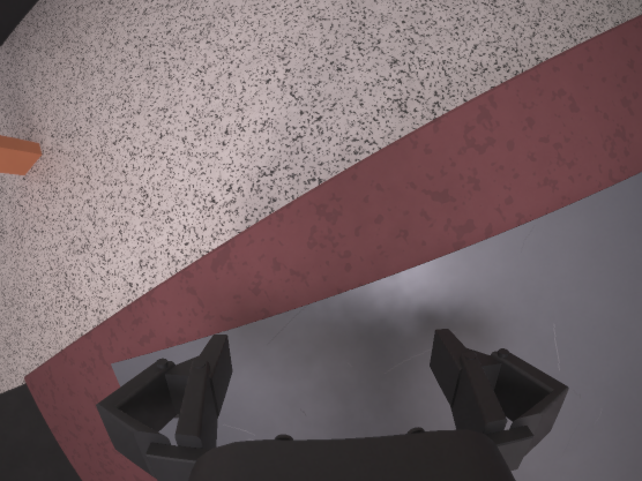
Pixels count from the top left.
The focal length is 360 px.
**Question:** How far off is the spot at x=469, y=346 from whoever took this picture?
**Answer:** 188 millimeters

**Question:** For this image, determine the depth of the spot at x=179, y=162.
**Answer:** 1125 millimeters

**Question:** How far is the spot at x=271, y=202 from where the picture was taken?
**Answer:** 1074 millimeters

**Question:** Please tell me the depth of the spot at x=540, y=353 as seen from the camera.
**Answer:** 180 millimeters

**Question:** Please determine how far apart the spot at x=469, y=346 and the spot at x=179, y=162 are.
**Answer:** 1136 millimeters

